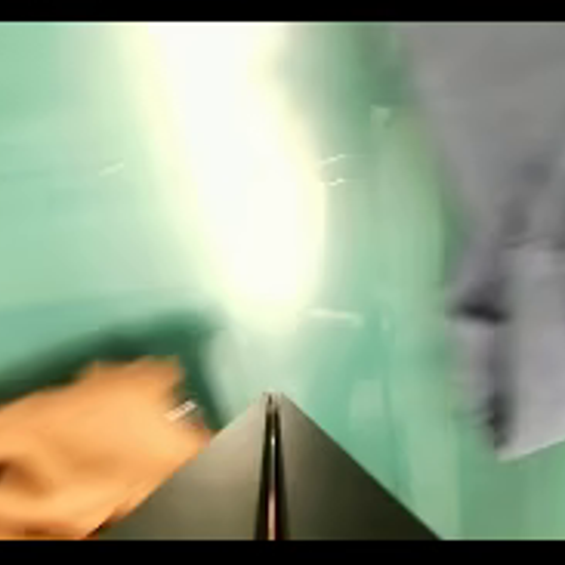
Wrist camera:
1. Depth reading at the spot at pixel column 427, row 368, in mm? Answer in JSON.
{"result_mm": 318}
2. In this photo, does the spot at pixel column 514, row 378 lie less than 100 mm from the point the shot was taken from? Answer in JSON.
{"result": false}
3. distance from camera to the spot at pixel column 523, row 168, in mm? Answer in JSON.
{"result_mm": 275}
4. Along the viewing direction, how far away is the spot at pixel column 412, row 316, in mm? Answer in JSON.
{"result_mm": 307}
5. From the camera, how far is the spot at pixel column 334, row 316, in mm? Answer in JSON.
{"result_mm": 311}
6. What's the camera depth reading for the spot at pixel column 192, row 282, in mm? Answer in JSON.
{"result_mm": 311}
